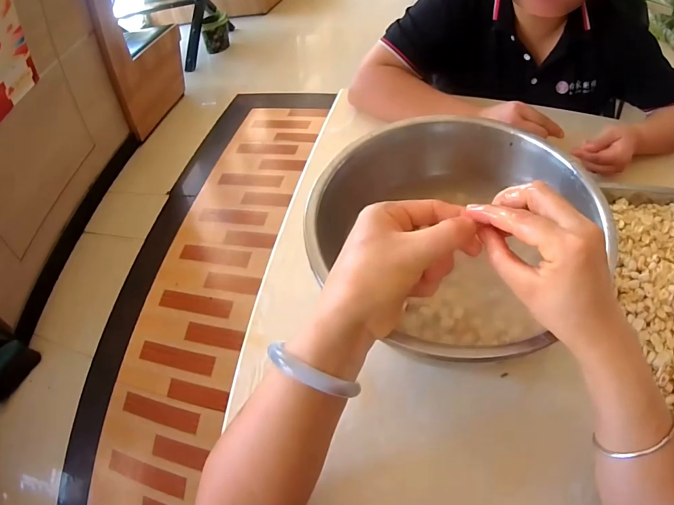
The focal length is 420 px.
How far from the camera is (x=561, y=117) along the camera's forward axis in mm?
575

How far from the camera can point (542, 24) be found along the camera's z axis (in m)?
0.551

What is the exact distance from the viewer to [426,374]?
0.399m

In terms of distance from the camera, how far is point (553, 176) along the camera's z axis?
38.7 cm

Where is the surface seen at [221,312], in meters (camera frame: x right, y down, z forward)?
(-0.388, 0.192, 1.329)

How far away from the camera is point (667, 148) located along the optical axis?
0.514 m

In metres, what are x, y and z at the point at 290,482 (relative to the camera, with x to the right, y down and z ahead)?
(-0.044, 0.168, 0.277)

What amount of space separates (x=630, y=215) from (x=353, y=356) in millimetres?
411

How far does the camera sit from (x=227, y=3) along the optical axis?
98.42 inches

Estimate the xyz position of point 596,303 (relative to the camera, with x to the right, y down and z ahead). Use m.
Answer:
(0.160, 0.033, 0.223)

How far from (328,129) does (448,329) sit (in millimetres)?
412

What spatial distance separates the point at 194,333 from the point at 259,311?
0.904 metres

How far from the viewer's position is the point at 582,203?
37.6 centimetres

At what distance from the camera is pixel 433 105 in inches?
22.63

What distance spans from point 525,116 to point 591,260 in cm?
35.4

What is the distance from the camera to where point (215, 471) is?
0.923 feet
